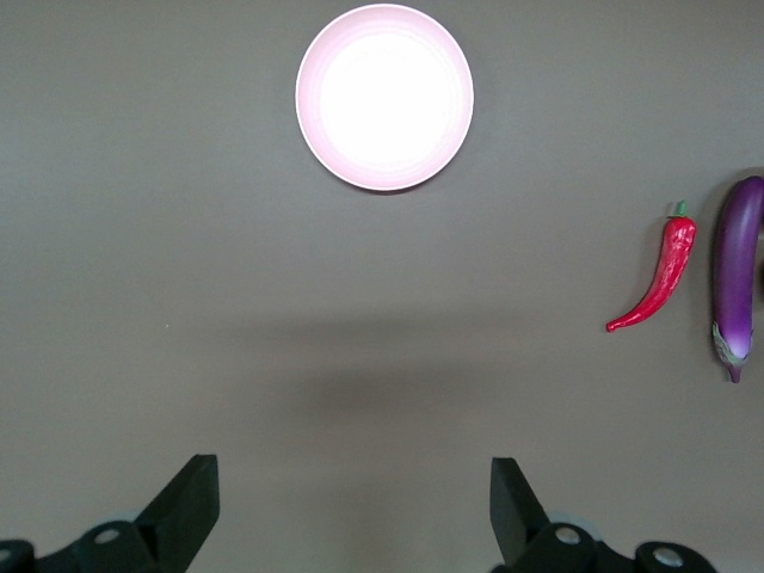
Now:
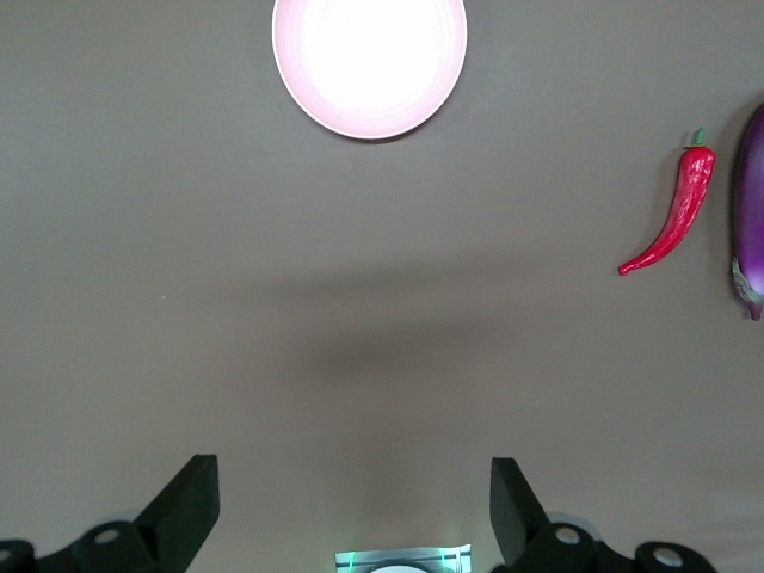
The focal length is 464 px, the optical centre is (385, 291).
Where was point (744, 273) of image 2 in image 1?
[724, 337]
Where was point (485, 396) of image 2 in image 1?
[474, 443]
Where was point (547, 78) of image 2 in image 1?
[544, 146]
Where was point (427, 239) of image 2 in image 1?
[426, 286]
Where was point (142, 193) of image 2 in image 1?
[158, 226]
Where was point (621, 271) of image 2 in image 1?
[608, 328]
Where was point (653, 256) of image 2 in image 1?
[639, 315]
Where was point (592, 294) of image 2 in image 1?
[581, 348]
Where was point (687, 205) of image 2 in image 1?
[670, 270]
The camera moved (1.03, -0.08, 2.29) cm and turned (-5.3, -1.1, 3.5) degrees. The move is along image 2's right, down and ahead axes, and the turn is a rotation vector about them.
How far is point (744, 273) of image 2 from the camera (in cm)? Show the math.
Same point in image 1: (724, 337)
Lens distortion: small
Without the rotation = (724, 337) rotated by (5.3, 1.1, -3.5) degrees = (738, 273)
Parallax in x = 738 - 744 = -6 px, too small to triangulate
Estimated depth ≈ 53.4 cm
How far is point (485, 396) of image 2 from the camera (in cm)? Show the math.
Same point in image 1: (474, 443)
Lens distortion: small
Without the rotation = (474, 443) rotated by (5.3, 1.1, -3.5) degrees = (489, 391)
Parallax in y = 391 - 396 = -5 px, too small to triangulate
Estimated depth ≈ 59.4 cm
